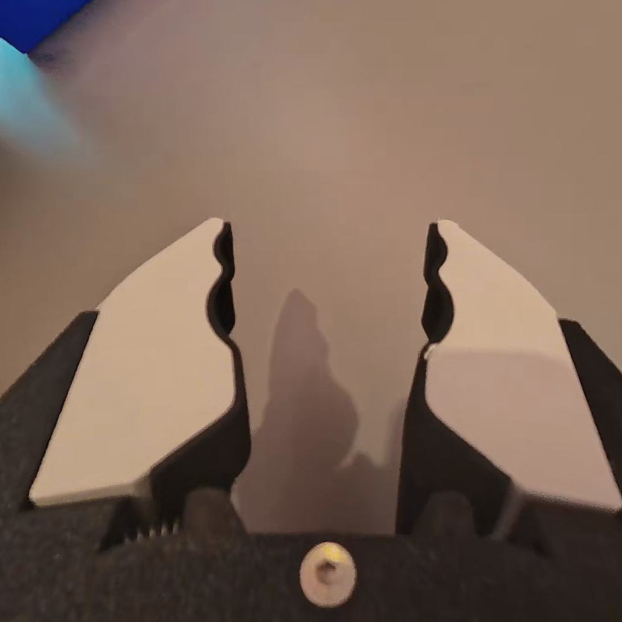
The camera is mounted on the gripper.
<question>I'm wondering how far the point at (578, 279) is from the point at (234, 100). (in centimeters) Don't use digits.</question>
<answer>Twenty-three centimetres</answer>
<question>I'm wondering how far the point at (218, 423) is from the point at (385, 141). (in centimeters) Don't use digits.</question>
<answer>Nineteen centimetres</answer>
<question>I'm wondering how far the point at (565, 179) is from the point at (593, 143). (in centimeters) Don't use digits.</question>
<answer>Two centimetres</answer>
